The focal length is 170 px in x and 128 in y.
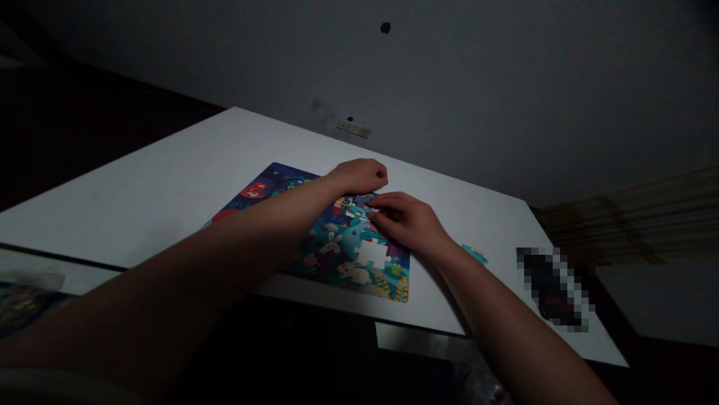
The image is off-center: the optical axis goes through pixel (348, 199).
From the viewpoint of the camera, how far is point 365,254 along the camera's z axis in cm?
27.3

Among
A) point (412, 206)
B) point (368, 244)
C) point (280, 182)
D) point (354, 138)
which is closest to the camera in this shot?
point (412, 206)

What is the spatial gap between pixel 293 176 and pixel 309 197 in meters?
0.125

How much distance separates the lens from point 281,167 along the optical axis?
34.0cm

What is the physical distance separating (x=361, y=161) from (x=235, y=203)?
229 millimetres

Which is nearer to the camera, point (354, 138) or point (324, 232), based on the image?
point (324, 232)

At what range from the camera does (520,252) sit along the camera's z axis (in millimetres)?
421

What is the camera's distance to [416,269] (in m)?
0.282

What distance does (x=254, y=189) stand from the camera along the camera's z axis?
29.1cm

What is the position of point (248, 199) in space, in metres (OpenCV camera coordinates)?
(-0.159, 0.000, 0.277)

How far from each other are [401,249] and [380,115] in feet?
4.016

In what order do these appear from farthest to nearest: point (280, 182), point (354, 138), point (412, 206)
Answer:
point (354, 138) → point (280, 182) → point (412, 206)

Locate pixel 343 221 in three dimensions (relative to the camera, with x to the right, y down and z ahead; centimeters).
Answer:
(-0.7, 4.8, 30.0)

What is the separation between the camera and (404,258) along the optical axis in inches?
11.32

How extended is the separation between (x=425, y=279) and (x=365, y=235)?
0.130m

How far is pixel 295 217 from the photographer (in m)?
0.214

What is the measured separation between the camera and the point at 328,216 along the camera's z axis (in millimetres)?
297

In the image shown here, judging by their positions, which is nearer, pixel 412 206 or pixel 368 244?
pixel 412 206

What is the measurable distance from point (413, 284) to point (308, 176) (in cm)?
30.3

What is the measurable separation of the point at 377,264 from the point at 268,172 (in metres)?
0.284

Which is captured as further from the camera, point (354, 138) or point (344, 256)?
point (354, 138)

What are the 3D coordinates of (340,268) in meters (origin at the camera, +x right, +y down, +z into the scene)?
(-0.010, 0.130, 0.248)

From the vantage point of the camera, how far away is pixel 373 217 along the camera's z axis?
0.302m
